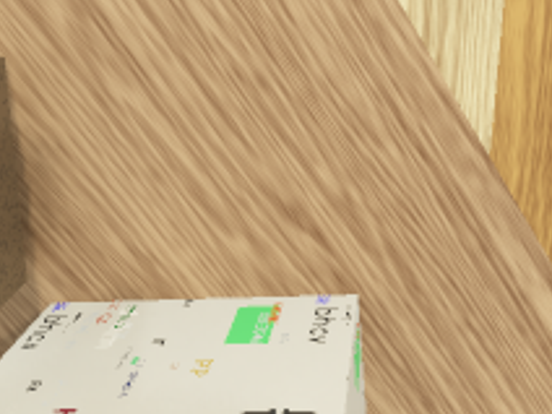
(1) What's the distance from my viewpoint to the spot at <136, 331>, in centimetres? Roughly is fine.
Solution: about 27 cm
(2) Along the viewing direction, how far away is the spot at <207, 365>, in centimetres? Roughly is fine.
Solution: about 24 cm
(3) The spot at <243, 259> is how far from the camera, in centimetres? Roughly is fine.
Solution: about 28 cm
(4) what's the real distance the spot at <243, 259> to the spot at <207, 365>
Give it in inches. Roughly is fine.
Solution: about 2 in
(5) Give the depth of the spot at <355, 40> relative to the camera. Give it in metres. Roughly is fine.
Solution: about 0.24 m
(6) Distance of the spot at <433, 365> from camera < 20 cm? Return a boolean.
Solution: false
